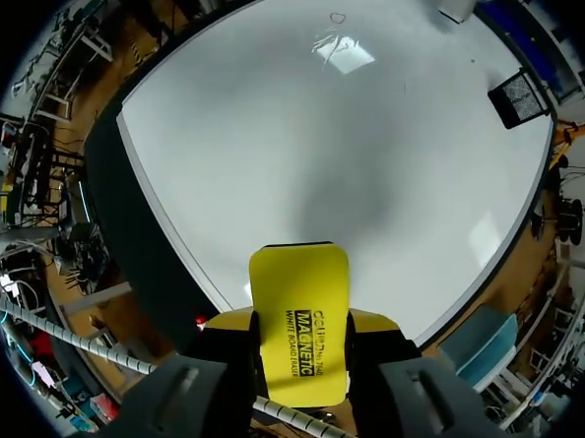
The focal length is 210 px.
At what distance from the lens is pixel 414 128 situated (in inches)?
7.68

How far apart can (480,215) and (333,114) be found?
226mm

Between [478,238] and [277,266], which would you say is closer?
[277,266]

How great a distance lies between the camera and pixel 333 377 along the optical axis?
86 mm

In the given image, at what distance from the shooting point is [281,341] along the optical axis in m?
0.090

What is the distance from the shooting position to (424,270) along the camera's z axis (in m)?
0.196

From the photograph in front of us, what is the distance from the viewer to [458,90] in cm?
18.5

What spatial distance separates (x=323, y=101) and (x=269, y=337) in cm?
22.6

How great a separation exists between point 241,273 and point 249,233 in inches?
1.74

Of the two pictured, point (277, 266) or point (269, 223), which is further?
point (269, 223)

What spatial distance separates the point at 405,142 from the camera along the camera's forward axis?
0.197m

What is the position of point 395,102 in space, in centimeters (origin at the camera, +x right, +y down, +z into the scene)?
(12.0, -13.9, 19.7)

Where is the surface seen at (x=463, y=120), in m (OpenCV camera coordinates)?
(0.230, -0.136, 0.186)

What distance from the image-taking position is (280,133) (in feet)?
0.687

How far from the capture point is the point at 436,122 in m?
0.191

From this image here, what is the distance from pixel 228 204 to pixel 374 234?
156 millimetres
